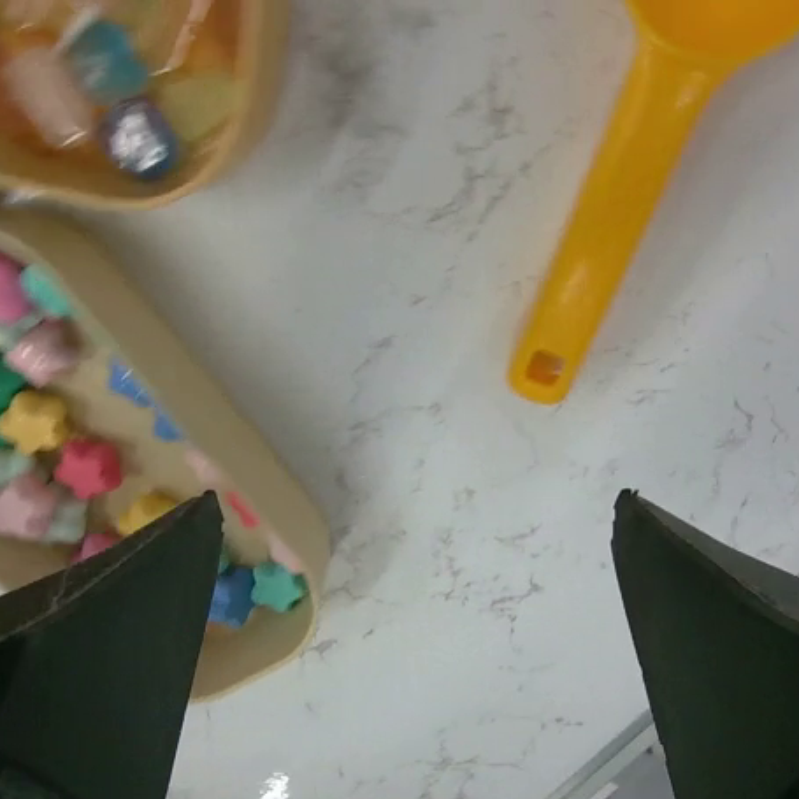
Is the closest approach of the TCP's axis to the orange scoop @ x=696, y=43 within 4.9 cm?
no
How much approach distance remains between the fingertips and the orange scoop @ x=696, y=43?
10.4 cm
